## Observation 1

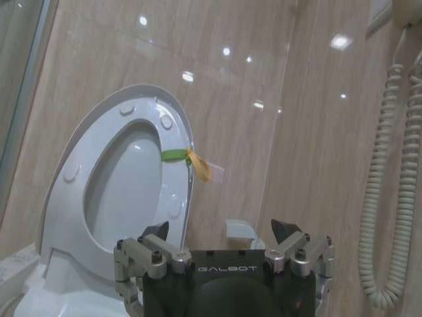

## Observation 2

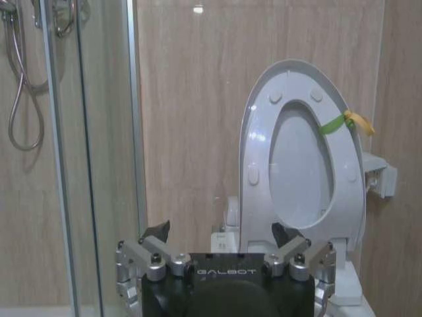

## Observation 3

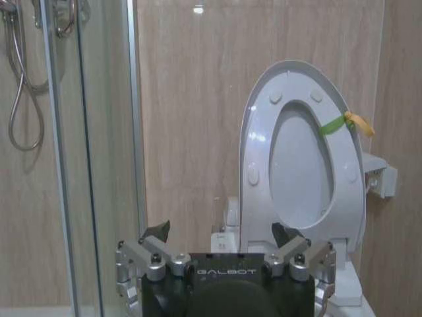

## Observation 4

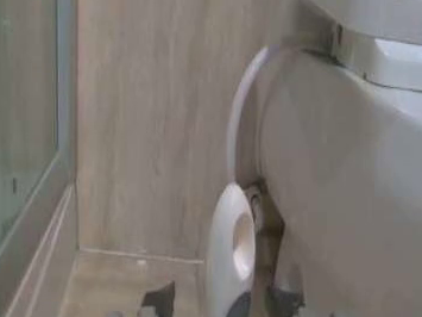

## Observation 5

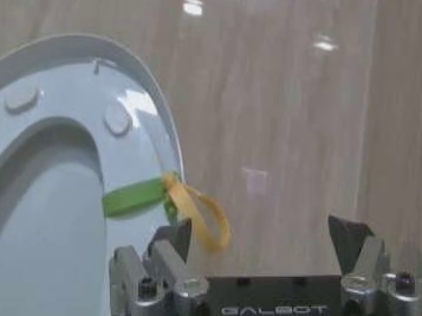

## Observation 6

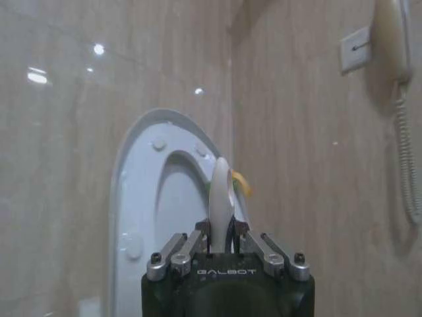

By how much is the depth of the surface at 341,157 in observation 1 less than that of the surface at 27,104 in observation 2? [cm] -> 48.0 cm.
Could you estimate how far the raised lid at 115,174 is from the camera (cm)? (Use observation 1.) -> 66.0 cm.
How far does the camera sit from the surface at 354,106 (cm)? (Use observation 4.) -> 41.6 cm.
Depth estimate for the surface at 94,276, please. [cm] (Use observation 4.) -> 76.7 cm.
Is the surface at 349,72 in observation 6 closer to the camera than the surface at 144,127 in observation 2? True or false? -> True.
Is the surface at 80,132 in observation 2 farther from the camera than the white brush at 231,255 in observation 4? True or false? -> True.
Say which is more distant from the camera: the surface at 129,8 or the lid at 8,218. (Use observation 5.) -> The surface at 129,8.
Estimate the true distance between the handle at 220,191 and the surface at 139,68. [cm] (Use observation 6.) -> 76.0 cm.
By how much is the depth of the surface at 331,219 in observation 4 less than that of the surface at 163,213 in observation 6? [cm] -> 9.5 cm.
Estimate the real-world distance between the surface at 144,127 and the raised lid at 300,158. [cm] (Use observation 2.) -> 67.8 cm.
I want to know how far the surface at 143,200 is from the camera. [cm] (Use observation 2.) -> 101.5 cm.
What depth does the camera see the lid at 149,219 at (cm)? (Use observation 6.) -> 46.2 cm.
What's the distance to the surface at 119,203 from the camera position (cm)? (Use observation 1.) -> 64.9 cm.
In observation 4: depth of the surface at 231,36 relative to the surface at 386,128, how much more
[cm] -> 40.1 cm.
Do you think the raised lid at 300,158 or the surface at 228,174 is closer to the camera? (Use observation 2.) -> The raised lid at 300,158.
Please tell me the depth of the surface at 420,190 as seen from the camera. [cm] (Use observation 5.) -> 52.5 cm.
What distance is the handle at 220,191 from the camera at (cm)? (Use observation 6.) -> 19.2 cm.
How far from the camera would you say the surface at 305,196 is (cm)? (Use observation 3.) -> 72.7 cm.
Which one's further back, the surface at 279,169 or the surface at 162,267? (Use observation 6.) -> The surface at 279,169.
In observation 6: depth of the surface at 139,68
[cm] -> 83.2 cm.
